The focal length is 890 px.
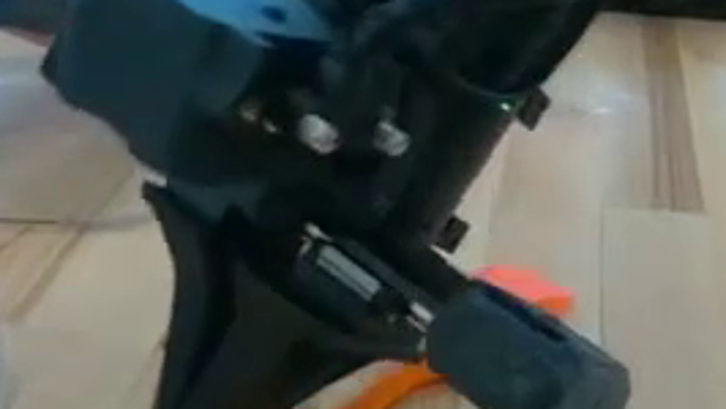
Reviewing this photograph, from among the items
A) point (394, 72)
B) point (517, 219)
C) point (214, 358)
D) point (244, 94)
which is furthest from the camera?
point (517, 219)

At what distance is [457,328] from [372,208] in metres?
0.044

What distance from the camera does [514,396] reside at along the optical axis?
17.1 cm

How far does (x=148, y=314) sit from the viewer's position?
0.321 metres

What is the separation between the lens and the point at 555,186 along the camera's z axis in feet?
1.241

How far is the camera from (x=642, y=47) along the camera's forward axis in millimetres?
494

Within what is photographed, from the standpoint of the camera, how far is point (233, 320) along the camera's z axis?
0.236 meters

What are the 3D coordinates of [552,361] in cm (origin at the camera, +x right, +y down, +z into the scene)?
(3.8, 3.1, 17.0)

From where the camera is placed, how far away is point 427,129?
0.680 ft

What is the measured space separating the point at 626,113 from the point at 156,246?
23.0cm

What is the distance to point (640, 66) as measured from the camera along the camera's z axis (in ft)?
1.557

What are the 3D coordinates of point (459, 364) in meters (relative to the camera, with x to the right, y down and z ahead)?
(0.020, 0.033, 0.178)

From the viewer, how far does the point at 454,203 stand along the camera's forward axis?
22.3 cm

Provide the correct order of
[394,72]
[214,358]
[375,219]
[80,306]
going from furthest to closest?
[80,306]
[214,358]
[375,219]
[394,72]

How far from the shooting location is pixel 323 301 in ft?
0.709

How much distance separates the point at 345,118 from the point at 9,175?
0.262 meters

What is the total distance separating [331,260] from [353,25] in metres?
0.058

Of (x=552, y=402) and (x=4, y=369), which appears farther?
(x=4, y=369)

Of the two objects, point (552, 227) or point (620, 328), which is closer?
point (620, 328)

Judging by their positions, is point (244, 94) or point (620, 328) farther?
point (620, 328)

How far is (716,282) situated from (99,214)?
0.245 metres

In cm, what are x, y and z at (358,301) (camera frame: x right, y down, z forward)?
(-0.1, 2.3, 21.3)

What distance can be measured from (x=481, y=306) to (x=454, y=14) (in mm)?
62
